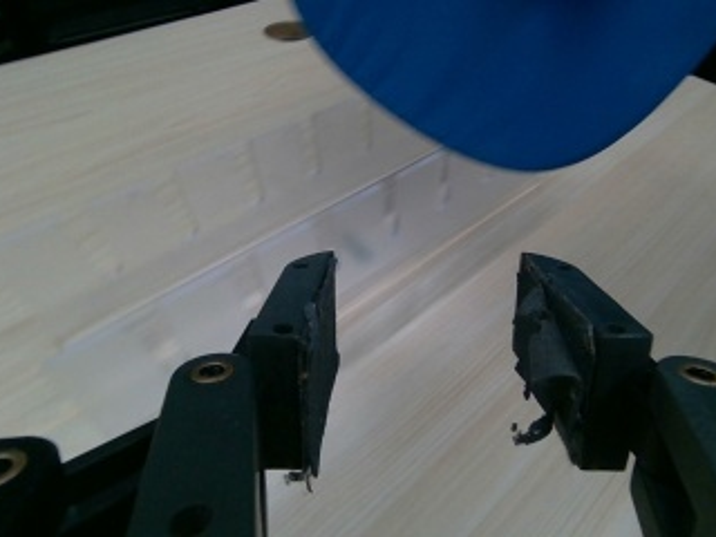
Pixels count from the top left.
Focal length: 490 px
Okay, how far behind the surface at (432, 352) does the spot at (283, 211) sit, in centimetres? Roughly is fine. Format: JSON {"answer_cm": 4}
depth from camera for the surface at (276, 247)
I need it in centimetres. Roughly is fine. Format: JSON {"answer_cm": 19}
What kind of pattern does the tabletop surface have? It has a pale, wood-grain pattern of fine streaks.
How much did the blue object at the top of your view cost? I can't tell what it cost from this photo.
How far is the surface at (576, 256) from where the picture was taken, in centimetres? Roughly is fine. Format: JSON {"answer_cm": 29}
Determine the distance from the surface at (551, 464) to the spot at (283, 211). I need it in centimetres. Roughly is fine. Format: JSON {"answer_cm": 19}
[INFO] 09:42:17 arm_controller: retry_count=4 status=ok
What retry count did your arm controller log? The logged retry count is 4.
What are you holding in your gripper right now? I'm not holding anything; my gripper's jaws are open and empty.
